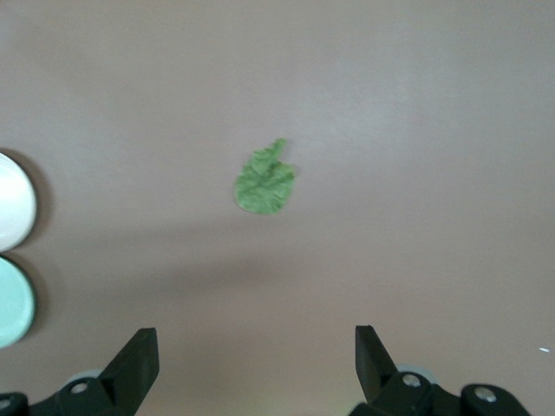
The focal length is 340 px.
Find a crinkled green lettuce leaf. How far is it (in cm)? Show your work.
Position in the image: (264, 181)
Edges: (264, 148), (264, 213)
Apparent size = 213 − 148 = 65 px
True size ≈ 12.0 cm
Depth = focal length × true size ÷ apparent size = 340 × 12.0 ÷ 65 = 62.8 cm
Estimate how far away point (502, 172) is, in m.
0.599
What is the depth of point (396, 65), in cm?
58.4
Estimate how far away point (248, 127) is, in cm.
60.9
